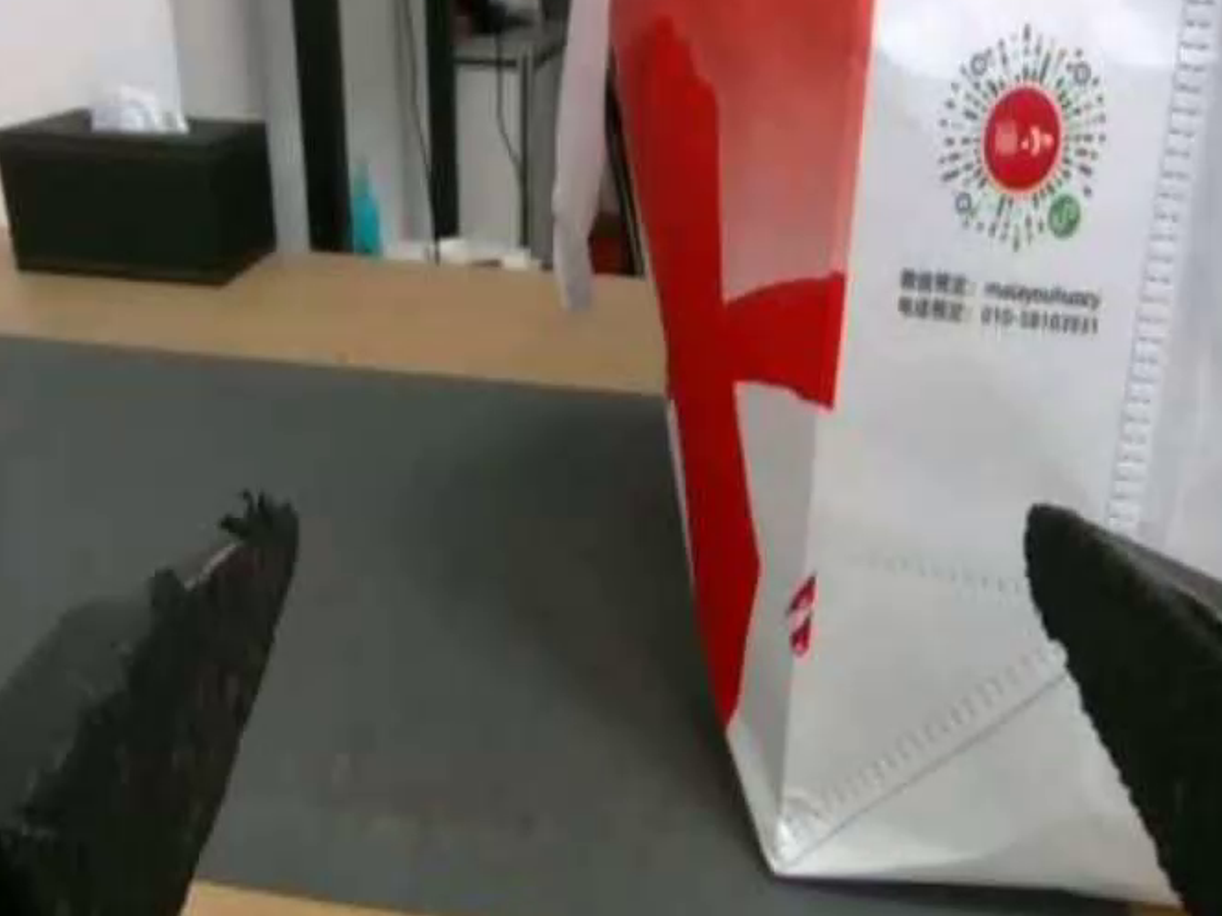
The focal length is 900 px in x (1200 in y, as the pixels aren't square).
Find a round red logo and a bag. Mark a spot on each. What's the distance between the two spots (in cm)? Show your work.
Round red logo: at (1023, 124), depth ≈ 25.1 cm
Bag: at (1060, 185), depth ≈ 25.3 cm
Gap in the image plane ≈ 1.7 cm
Depth gap = 25.3 − 25.1 = 0.2 cm
Straight-line distance = √(gap in the image plane² + depth gap²) = √(1.7² + 0.2²) = 1.7 cm
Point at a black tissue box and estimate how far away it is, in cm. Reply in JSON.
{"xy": [102, 203], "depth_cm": 78.4}
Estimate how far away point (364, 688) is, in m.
0.396
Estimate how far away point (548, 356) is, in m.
0.697
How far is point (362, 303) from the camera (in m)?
0.782
